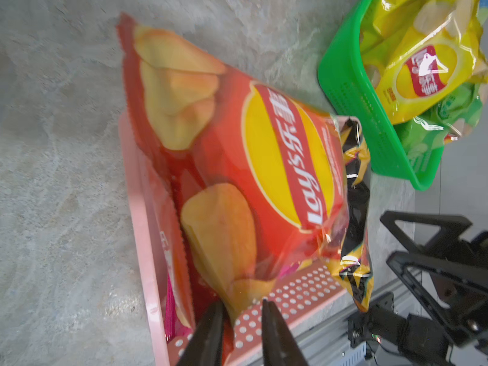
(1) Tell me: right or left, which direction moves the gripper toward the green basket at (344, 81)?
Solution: right
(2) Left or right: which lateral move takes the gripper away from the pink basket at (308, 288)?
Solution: left
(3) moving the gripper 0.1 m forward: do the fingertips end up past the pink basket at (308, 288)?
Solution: nope
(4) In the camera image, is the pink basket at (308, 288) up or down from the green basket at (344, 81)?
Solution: down
